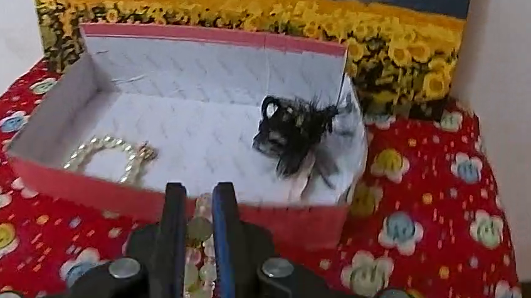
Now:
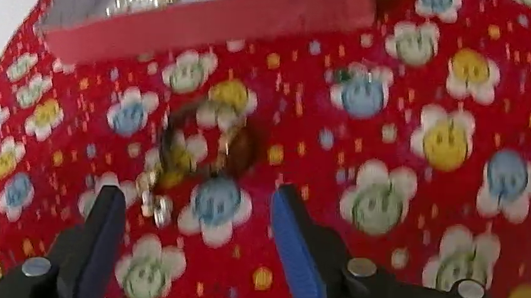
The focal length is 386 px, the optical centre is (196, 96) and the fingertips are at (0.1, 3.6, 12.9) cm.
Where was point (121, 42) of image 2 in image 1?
[87, 195]
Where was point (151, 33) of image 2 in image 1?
[118, 200]
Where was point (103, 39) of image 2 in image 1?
[69, 185]
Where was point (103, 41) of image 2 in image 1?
[68, 186]
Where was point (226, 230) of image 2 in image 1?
out of view
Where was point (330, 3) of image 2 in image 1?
[302, 226]
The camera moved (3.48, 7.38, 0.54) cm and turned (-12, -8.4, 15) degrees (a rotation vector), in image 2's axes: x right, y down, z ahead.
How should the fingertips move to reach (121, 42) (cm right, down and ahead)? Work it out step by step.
In image 1: (87, 195)
Lens distortion: too large to triangulate
Depth by eye ≈ 30.6 cm
Right of the camera ≈ -6.1 cm
Down from the camera ≈ -4.4 cm
From the fingertips = (right, down, depth) − fingertips = (-6.1, -4.4, 30.6) − (0.1, 3.6, 12.9) = (-6.2, -8.0, 17.7) cm
Between the fingers? no
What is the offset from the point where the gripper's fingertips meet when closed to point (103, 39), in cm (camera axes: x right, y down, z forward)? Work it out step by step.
In image 1: (69, 185)
Lens distortion: too large to triangulate
Depth by eye ≈ 30.5 cm
Right of the camera ≈ -7.6 cm
Down from the camera ≈ -4.7 cm
From the fingertips = (right, down, depth) − fingertips = (-7.6, -4.7, 30.5) − (0.1, 3.6, 12.9) = (-7.7, -8.3, 17.6) cm
Between the fingers? no
